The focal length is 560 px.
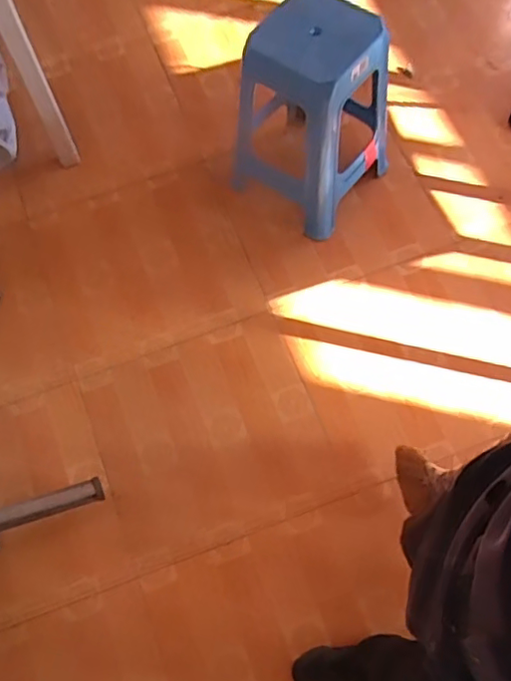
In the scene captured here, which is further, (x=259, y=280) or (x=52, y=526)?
(x=259, y=280)

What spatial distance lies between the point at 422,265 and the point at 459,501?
46.21 inches

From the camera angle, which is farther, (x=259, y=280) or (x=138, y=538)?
(x=259, y=280)

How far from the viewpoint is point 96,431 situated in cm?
148.9

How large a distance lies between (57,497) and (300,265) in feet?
3.084

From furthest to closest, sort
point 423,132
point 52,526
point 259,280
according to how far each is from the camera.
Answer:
point 423,132
point 259,280
point 52,526

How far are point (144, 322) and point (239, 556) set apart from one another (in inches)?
29.03

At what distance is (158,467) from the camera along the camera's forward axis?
1.440 metres

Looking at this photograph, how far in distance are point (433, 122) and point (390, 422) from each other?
3.388 ft

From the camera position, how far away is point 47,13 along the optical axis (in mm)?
2258

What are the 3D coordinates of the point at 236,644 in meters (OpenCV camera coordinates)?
(-0.046, 0.737, 1.220)

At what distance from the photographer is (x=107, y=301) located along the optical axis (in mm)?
1728

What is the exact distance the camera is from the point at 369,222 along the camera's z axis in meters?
1.757

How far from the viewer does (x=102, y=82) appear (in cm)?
198.7

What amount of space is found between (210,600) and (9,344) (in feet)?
3.034

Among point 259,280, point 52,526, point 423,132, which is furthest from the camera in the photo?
point 423,132

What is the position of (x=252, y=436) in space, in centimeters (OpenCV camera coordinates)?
(-0.8, 27.3, 146.2)

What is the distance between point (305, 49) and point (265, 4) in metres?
0.876

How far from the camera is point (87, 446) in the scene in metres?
1.467

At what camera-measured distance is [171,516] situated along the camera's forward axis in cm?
137.8

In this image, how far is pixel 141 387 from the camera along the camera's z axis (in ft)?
5.031

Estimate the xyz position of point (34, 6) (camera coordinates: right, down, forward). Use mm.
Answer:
(-779, -1121, 2282)
